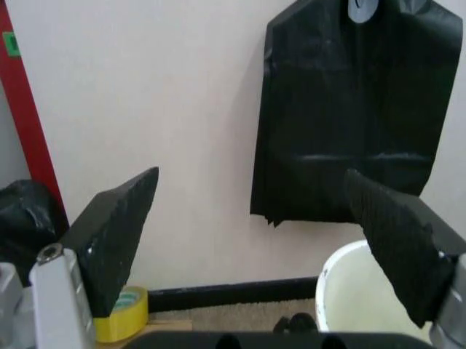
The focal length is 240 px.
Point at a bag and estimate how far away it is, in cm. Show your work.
Position in the image: (357, 123)
Endpoints: (260, 104), (444, 121)
Span in pixels = sqrt((444 - 260)^2 + (121 - 104)^2) = 185 px
Physical span ≈ 31.3 cm
Depth = focal length * physical span / span in pixels = 240 * 31.3 / 185 = 40.6 cm
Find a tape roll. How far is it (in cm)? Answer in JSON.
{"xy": [124, 314], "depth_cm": 49.9}
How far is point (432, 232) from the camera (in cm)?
7.6
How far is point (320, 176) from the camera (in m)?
0.465
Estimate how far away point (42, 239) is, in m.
0.612
